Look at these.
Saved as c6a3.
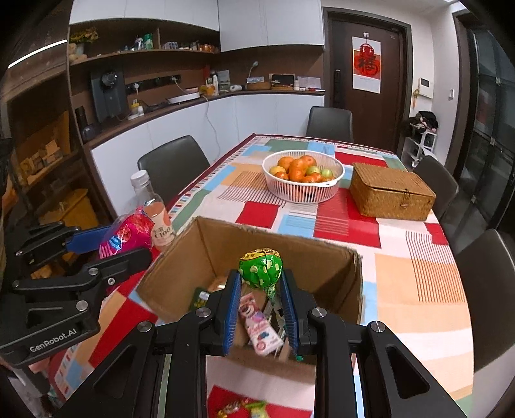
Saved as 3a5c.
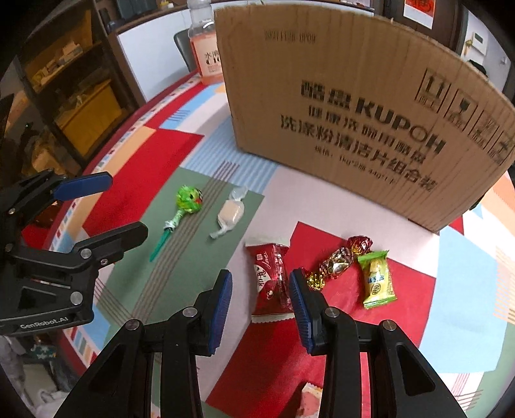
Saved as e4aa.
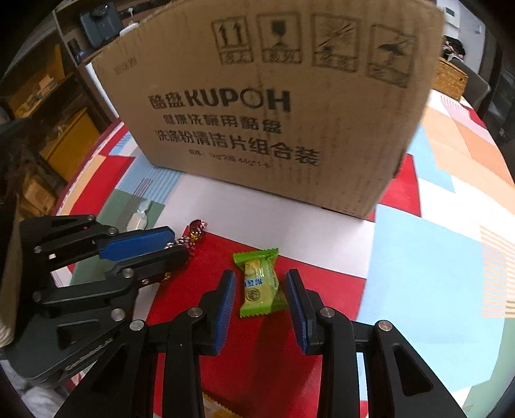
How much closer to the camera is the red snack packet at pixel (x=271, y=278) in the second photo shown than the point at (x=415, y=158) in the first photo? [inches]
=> 53 inches
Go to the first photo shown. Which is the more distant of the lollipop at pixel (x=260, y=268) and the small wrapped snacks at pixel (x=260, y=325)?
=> the small wrapped snacks
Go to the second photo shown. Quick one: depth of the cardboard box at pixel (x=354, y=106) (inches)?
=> 4 inches
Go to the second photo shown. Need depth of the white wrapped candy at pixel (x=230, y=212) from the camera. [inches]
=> 6 inches
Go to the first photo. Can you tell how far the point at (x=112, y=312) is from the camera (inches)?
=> 12 inches
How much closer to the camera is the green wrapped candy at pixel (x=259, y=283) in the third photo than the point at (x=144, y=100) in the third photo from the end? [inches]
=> 41 inches
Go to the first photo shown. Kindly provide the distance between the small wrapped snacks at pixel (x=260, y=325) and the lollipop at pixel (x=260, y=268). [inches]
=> 8 inches
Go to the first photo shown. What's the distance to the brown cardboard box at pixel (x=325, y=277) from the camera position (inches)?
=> 10 inches
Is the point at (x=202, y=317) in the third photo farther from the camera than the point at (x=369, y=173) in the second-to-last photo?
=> no
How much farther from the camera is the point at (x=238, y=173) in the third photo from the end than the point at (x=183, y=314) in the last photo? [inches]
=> 25 inches
